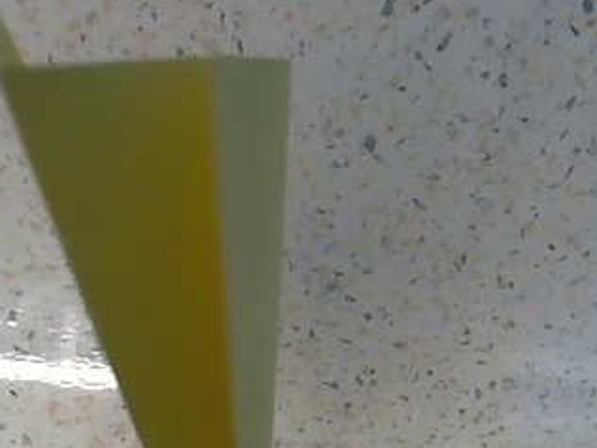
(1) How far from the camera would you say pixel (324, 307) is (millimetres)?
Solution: 200 mm
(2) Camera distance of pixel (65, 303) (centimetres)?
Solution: 18.7 cm
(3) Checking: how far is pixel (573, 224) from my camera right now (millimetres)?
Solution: 206 mm
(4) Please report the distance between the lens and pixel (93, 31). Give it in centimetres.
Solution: 16.8 cm
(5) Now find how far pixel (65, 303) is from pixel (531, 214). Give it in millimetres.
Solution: 125 mm
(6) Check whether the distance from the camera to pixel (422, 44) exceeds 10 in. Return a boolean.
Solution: false
